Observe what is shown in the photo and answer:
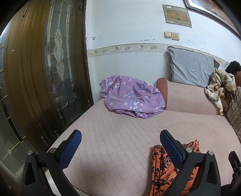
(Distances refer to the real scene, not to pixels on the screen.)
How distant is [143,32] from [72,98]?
981 millimetres

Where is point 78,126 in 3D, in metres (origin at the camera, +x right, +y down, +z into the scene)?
(-0.243, 0.141, 0.492)

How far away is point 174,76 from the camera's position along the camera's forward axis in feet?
2.15

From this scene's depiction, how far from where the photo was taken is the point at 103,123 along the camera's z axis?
52.4cm

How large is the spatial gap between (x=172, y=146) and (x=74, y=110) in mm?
978

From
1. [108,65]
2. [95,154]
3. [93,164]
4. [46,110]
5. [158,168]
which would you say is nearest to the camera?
[158,168]

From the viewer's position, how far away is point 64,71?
69.1 centimetres

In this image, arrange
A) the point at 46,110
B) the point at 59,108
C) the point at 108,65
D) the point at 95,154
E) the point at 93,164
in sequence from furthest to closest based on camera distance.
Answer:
the point at 108,65 → the point at 59,108 → the point at 46,110 → the point at 95,154 → the point at 93,164

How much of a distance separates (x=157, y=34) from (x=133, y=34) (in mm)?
244

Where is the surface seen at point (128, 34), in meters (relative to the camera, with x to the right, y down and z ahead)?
(0.086, -0.689, 0.738)

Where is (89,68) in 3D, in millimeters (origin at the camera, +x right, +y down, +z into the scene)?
(-360, -408, 975)

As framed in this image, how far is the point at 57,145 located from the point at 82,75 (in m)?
0.78

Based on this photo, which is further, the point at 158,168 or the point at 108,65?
the point at 108,65

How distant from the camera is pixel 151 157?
28.3 centimetres

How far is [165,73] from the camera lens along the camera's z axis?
30.60 inches

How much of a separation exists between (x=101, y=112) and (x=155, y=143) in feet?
1.32

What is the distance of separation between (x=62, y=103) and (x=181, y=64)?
1.12 m

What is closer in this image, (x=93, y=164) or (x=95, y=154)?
(x=93, y=164)

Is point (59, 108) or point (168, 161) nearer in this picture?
point (168, 161)

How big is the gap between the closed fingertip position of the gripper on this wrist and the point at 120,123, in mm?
396

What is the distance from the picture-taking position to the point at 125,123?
0.51 meters

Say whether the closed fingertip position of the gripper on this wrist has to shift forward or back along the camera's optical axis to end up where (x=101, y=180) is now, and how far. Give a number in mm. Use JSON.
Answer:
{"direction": "forward", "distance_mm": 93}

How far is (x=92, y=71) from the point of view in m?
1.02

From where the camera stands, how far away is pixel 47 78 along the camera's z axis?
53.5cm

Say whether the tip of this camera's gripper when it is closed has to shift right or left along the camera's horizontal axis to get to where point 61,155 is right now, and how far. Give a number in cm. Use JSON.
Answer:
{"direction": "left", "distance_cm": 4.9}

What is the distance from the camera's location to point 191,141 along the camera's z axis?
32.8cm

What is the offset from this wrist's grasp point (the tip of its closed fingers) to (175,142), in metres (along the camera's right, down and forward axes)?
(0.054, 0.004, -0.060)
